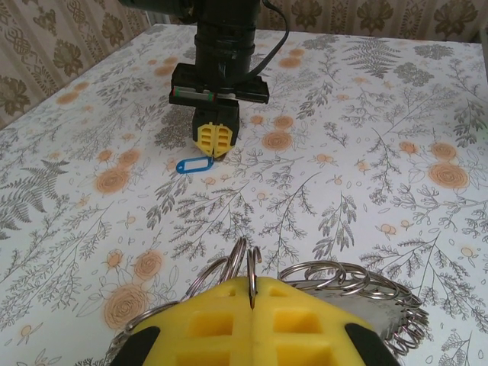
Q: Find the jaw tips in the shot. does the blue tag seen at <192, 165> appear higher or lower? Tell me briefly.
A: The blue tag seen at <192, 165> is higher in the shot.
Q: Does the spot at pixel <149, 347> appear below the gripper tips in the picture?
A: Yes.
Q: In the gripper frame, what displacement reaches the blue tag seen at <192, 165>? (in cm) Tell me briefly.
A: Shift 7.2 centimeters left, 7.3 centimeters down and 28.4 centimeters forward.
